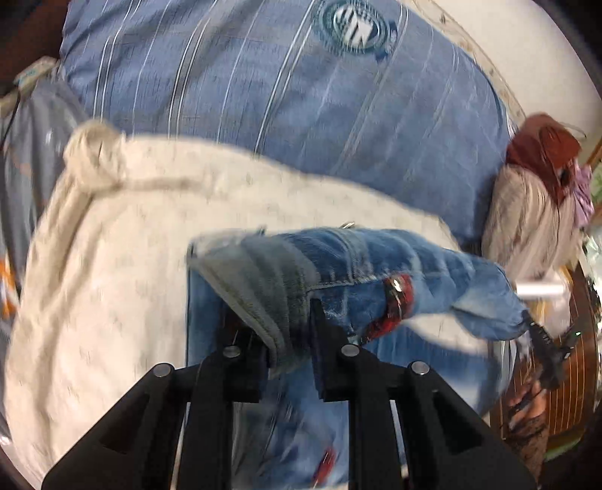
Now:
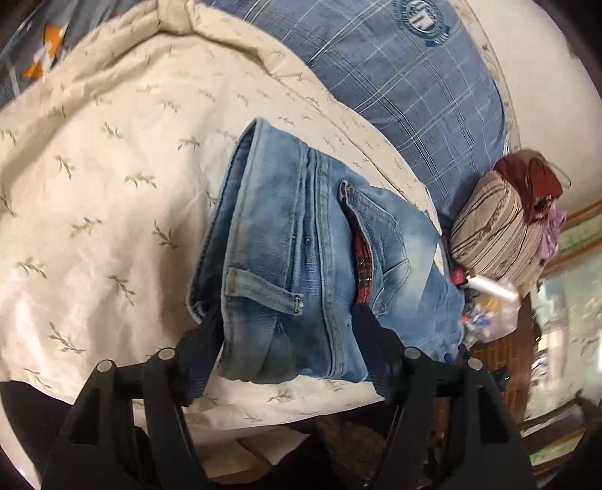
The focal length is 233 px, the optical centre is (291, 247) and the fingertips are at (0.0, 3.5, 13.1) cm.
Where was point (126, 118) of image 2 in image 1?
[91, 341]
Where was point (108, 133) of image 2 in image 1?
[85, 360]
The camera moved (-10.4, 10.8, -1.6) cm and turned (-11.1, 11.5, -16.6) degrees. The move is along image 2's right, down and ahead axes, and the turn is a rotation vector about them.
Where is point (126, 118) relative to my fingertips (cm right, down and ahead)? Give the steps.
In image 1: (91, 341)
Lens distortion: too large to triangulate
Depth by eye ≈ 13.1 cm
Right of the camera ≈ -13.5 cm
Down from the camera ≈ -10.5 cm
Offset = (right, down, depth) - fingertips = (-13.5, -10.5, 13.1) - (0.0, 3.5, 13.1) = (-13.5, -14.0, 0.0) cm
If I closed now, would that point be between the fingertips? no
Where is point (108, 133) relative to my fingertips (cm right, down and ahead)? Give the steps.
In image 1: (85, 360)
Lens distortion: too large to triangulate
Depth by eye ≈ 12.0 cm
Right of the camera ≈ -14.0 cm
Down from the camera ≈ -8.7 cm
Offset = (right, down, depth) - fingertips = (-14.0, -8.7, 12.0) - (0.0, 3.5, 13.1) = (-14.0, -12.2, -1.1) cm
If I closed now, would that point be between the fingertips? no
